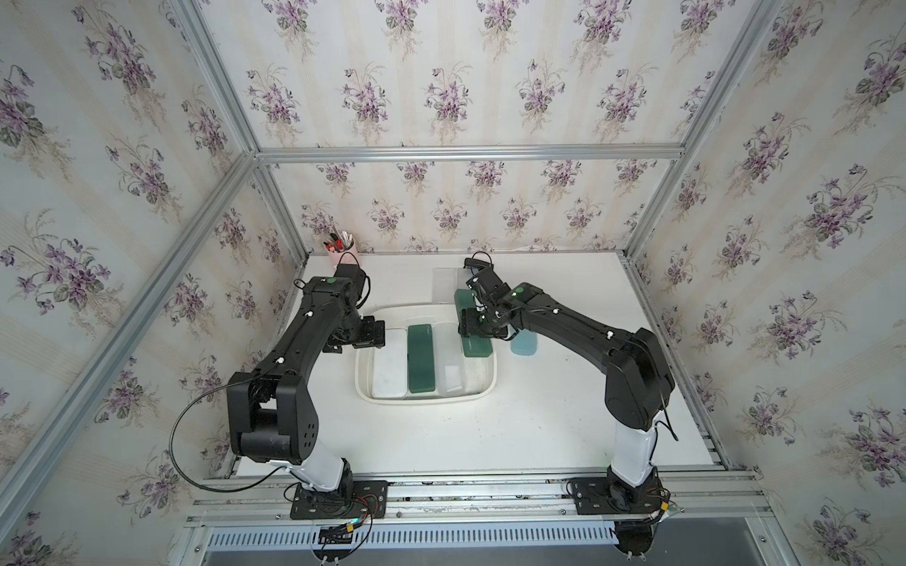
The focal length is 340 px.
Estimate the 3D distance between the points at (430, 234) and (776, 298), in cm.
93.3
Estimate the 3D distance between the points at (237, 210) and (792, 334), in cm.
130.8
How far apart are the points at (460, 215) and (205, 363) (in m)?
0.811
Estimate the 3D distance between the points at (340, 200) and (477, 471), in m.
0.871
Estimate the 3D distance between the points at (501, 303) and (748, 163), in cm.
68.8
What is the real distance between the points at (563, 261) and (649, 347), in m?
0.759
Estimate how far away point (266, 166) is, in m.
0.976
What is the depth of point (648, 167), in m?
1.030
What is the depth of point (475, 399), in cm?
84.2
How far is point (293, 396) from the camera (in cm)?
43.3
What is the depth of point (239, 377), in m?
0.444
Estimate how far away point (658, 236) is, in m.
1.159
